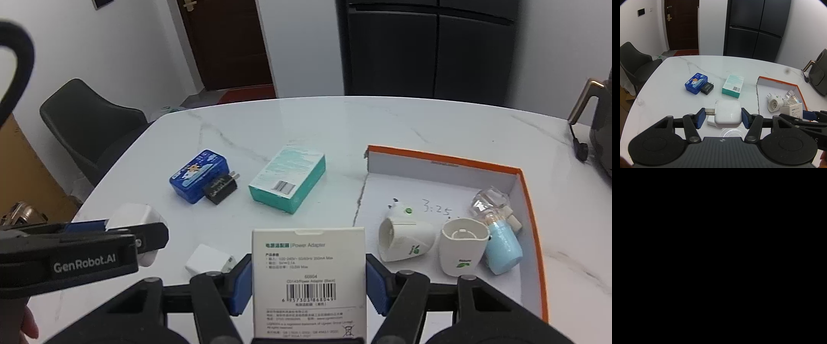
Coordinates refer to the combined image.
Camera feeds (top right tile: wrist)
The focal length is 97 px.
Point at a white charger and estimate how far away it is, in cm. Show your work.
Position in the image: (728, 113)
Edges: (724, 99), (724, 128)
Span in the image = 128 - 99 = 29 px
Physical span ≈ 4.3 cm
Depth = focal length × physical span / span in the image = 97 × 4.3 / 29 = 14.4 cm
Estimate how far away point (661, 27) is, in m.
1.517
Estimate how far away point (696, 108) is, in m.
0.328
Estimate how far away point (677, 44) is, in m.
2.033
